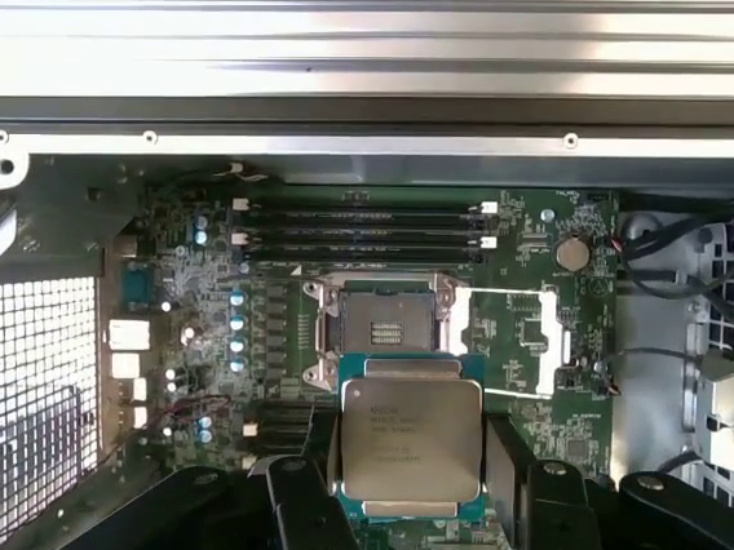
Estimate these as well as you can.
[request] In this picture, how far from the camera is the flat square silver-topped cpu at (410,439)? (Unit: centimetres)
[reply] 15.7 centimetres.
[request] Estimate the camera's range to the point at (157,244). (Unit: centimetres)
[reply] 32.2 centimetres.
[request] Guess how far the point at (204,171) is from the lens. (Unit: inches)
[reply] 10.8 inches.
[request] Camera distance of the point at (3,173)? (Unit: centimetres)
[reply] 17.5 centimetres.
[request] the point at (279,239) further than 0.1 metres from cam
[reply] Yes.
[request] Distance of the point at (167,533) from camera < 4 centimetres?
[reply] No.
